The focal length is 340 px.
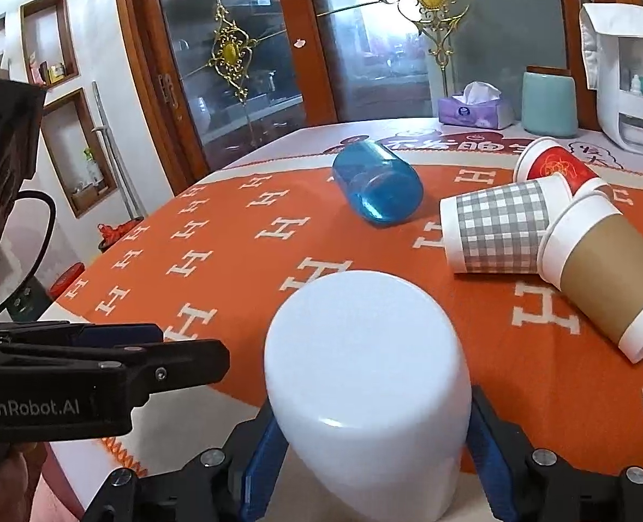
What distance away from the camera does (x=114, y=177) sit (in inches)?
59.37

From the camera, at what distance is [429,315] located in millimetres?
82

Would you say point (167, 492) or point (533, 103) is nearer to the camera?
point (167, 492)

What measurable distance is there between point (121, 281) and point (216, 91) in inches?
44.62

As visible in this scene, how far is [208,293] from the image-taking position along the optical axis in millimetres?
298

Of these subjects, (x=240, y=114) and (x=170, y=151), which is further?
(x=240, y=114)

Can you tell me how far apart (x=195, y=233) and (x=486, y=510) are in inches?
17.51

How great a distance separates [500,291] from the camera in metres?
0.202

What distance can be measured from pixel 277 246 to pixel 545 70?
56.5cm

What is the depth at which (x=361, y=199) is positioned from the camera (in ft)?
0.990

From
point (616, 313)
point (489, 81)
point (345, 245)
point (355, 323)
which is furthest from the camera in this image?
point (489, 81)

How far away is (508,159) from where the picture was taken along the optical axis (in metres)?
0.404

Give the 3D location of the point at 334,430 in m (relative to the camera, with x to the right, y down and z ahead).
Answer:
(0.002, 0.035, 0.064)

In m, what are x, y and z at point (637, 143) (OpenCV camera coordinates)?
(0.546, -0.249, 0.374)

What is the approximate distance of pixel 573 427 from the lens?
110mm

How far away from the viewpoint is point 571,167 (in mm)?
218

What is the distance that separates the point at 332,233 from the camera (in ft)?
1.070

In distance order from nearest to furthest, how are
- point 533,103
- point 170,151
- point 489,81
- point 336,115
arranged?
1. point 533,103
2. point 489,81
3. point 336,115
4. point 170,151

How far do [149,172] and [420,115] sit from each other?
4.252ft

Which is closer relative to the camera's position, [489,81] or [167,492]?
[167,492]

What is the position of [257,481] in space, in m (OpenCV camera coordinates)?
(-0.018, 0.055, 0.071)

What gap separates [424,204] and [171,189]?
1415mm

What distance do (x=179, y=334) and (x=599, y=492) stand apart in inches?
11.18
